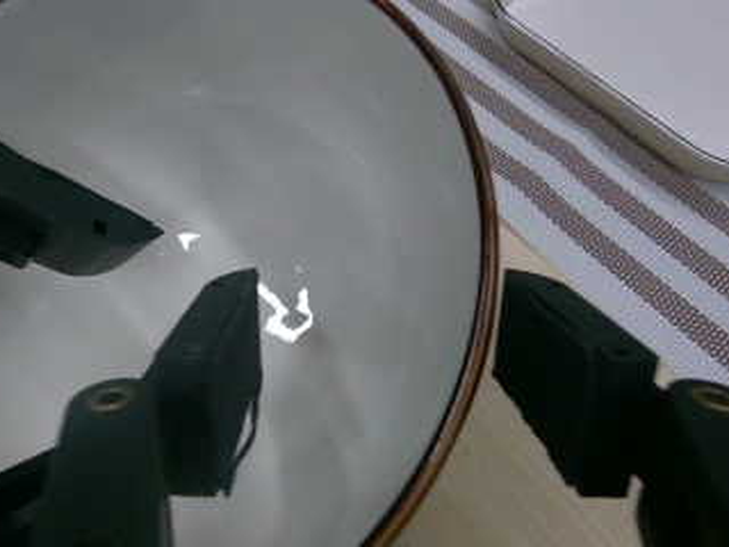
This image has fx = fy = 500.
distance camera to point 654,94 (centimetres):
22.9
distance camera to point 527,445 (centimetres):
17.3
distance camera to point 623,272 (centimetres):
19.7
